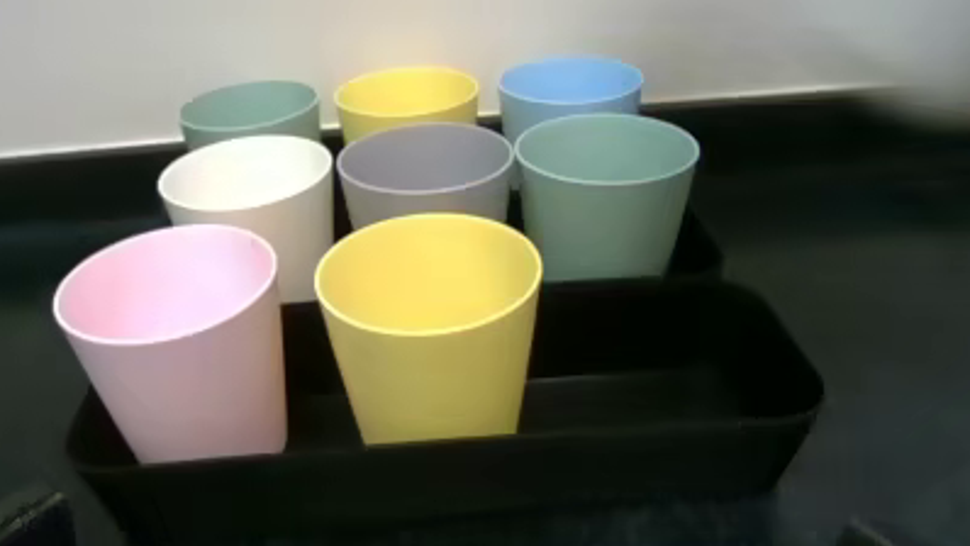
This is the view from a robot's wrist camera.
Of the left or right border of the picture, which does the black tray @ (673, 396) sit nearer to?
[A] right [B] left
A
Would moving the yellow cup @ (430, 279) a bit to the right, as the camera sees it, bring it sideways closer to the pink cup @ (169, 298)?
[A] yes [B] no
B
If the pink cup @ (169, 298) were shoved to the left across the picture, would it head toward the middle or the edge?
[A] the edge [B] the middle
A
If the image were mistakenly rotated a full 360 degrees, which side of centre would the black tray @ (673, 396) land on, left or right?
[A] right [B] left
A
